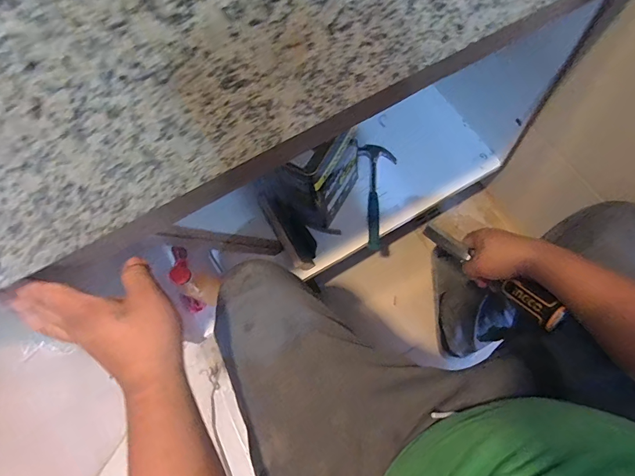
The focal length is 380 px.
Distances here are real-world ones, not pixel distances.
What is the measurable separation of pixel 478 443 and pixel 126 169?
34.4 centimetres

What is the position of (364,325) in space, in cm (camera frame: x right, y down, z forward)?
(12.0, 21.9, 93.0)

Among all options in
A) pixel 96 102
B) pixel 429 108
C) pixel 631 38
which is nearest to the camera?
pixel 96 102

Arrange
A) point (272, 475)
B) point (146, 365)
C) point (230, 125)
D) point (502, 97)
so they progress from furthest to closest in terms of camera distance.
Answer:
point (502, 97) > point (272, 475) > point (146, 365) > point (230, 125)

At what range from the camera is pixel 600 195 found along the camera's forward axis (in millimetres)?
676

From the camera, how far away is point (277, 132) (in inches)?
12.74

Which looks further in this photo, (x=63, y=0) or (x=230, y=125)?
(x=230, y=125)

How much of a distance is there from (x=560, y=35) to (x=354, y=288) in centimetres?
65.3

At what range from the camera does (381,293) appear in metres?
0.938

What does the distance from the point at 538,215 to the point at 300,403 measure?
707 mm

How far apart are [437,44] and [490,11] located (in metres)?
0.058

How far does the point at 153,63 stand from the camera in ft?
0.736

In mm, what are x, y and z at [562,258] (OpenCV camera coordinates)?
(283, 23, 411)

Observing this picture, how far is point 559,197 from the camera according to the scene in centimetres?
74.9

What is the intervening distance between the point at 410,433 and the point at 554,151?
612 mm

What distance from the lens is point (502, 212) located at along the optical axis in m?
0.942

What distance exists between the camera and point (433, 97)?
84.1cm

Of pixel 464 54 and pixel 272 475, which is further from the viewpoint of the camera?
pixel 464 54

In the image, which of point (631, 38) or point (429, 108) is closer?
point (631, 38)

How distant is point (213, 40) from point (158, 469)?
12.04 inches

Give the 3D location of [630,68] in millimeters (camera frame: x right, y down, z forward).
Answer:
(443, -239, 495)

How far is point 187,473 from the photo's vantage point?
0.996ft

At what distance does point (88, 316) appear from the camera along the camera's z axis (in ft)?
1.087
